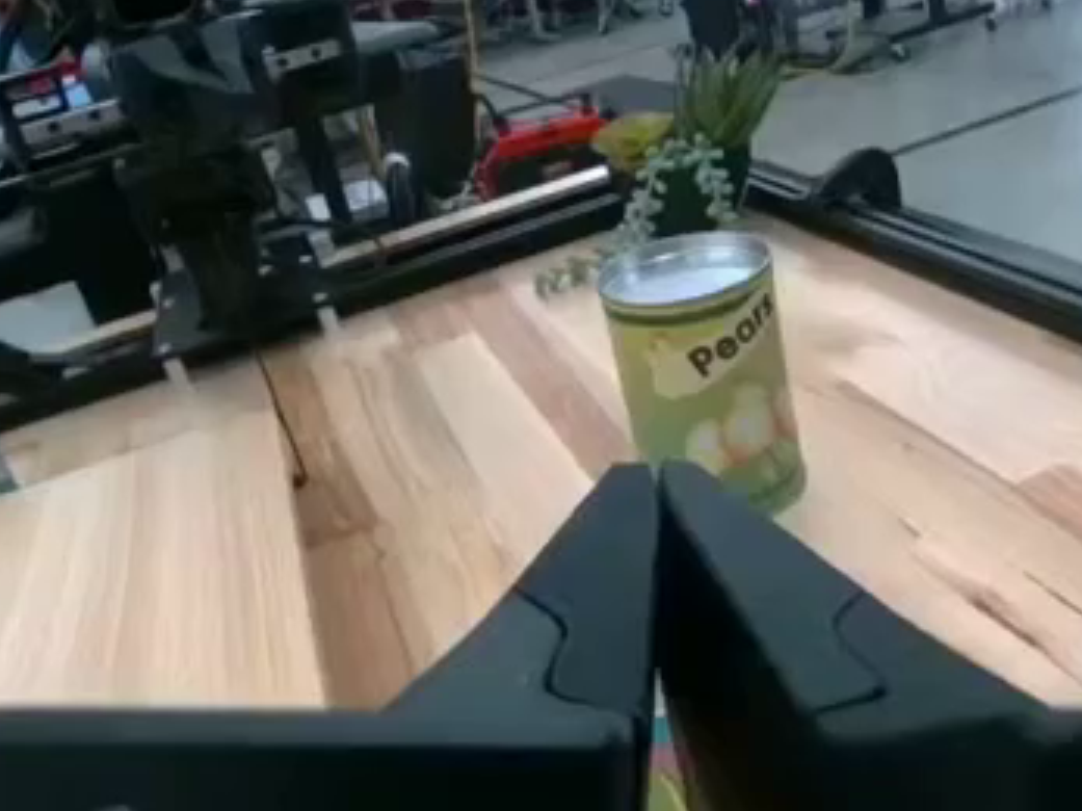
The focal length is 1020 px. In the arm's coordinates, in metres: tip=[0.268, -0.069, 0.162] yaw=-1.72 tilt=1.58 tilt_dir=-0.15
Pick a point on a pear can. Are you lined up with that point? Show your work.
Pear can: at (703, 372)
Where the gripper would land, going straight down: below the image
Error right in the image ≈ 0.020 m
Error up in the image ≈ 0.253 m
Image right, in the arm's axes = (cos(yaw), sin(yaw)) = (cos(-1.72), sin(-1.72)) = (-0.149, -0.989)
Image up, in the arm's axes = (-sin(yaw), cos(yaw)) = (0.989, -0.149)
Move = error right × image right + error up × image up = 0.020 × (-0.149, -0.989) + 0.253 × (0.989, -0.149) = (0.247, -0.057) m
New position = tip + move = (0.268, -0.069) + (0.247, -0.057) = (0.515, -0.126) m
Distance to move = √(0.247² + (-0.057)²) = 0.253 m
Lined up (within 0.02 m)? 0.253 ≥ 0.02, so no
